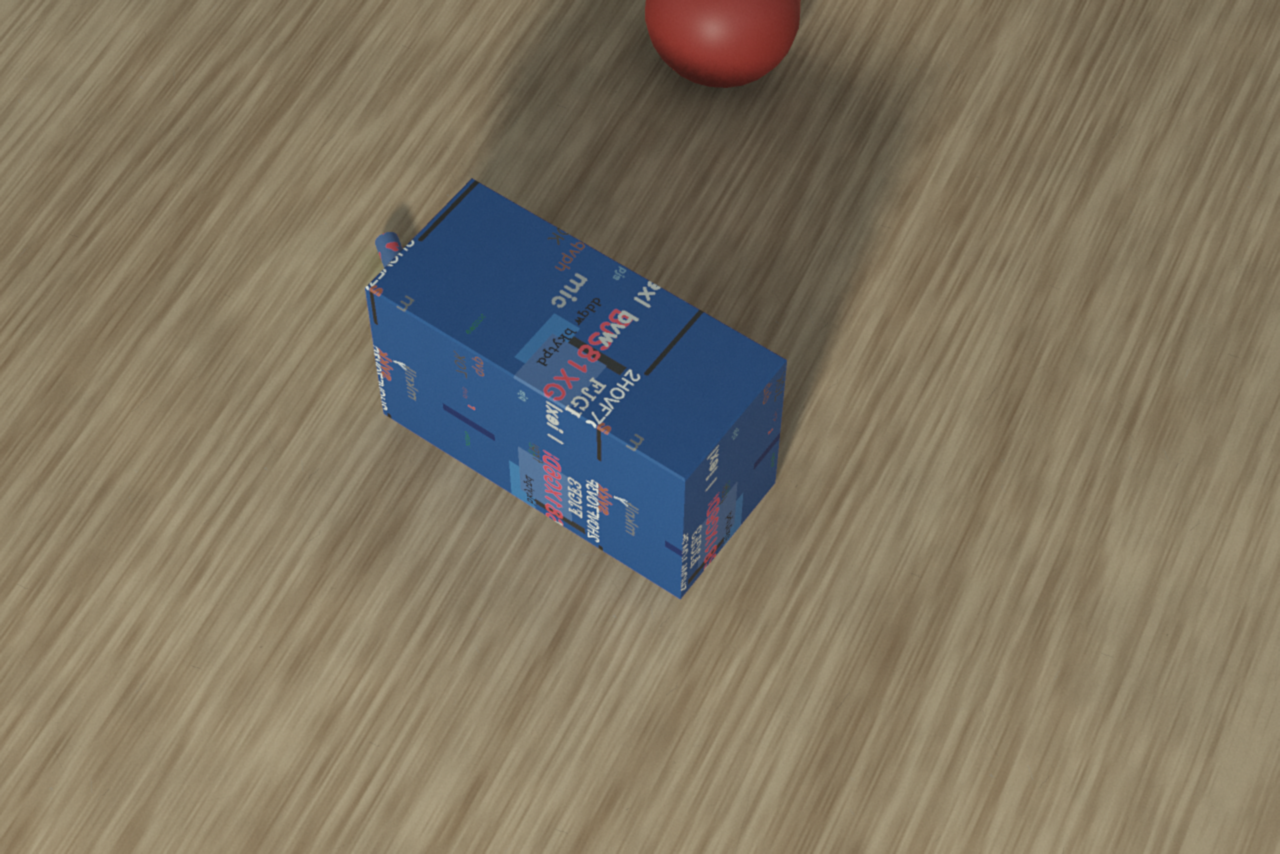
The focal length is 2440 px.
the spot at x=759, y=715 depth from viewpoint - 932 mm.
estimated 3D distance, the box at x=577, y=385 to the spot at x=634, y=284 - 52 mm.
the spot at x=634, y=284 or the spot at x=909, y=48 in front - The spot at x=634, y=284.
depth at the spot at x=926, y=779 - 918 mm.
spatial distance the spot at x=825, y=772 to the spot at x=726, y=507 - 109 mm.
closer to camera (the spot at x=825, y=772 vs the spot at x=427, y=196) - The spot at x=825, y=772.
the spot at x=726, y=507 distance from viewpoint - 948 mm.
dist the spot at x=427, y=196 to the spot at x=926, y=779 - 345 mm.
